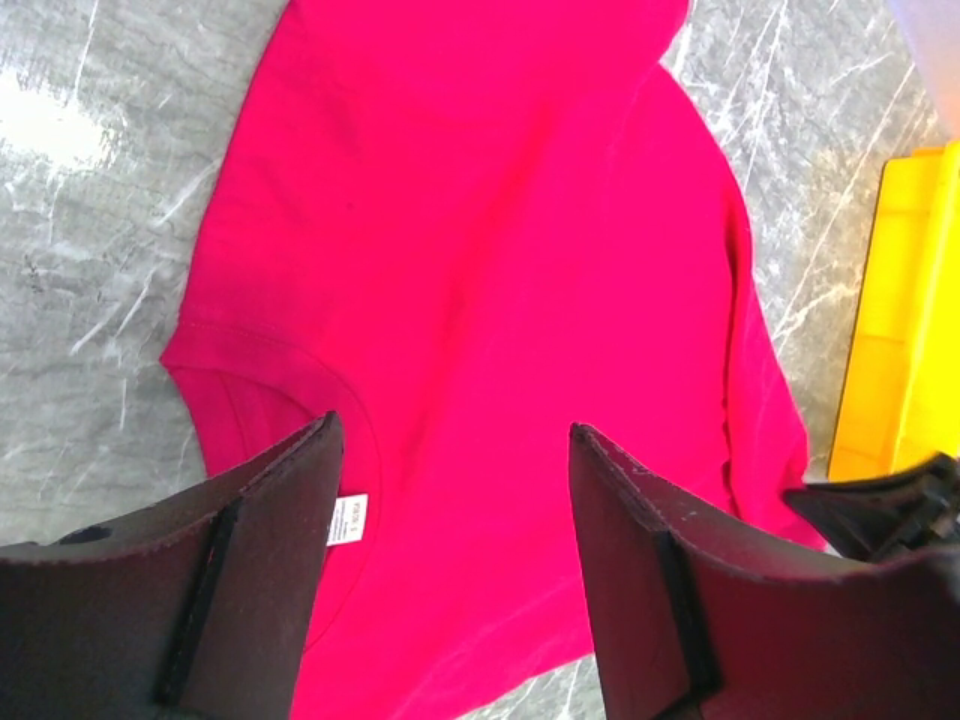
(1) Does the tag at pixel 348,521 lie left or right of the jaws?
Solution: left
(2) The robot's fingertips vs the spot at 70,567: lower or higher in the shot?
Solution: higher
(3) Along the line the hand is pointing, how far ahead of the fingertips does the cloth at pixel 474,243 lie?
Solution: approximately 150 mm
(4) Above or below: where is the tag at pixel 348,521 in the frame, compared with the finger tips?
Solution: below
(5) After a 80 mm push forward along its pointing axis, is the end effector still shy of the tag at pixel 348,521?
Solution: no
